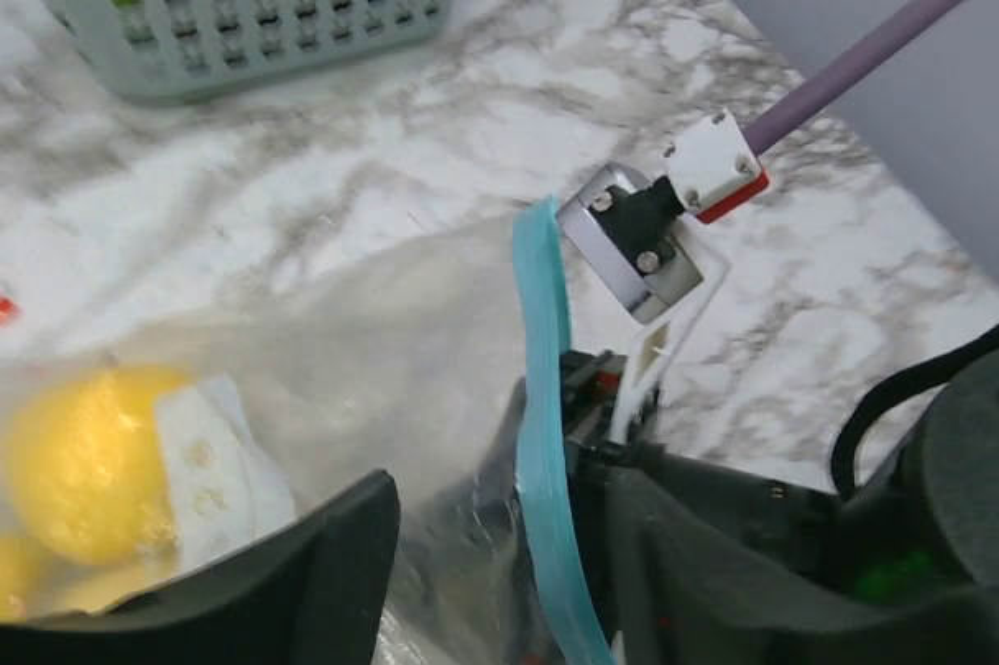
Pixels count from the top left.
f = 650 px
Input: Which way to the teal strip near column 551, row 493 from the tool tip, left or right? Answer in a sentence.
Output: Aligning the TCP with the teal strip near column 551, row 493 requires a shift to the right.
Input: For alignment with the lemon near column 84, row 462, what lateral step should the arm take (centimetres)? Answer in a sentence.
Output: With respect to the gripper tips, the lateral displacement of the lemon near column 84, row 462 is 15.5 centimetres to the left.
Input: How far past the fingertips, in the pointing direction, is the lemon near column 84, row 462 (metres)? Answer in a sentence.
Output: In the gripper's forward direction, the gap from the tips to the lemon near column 84, row 462 measures 0.052 metres.
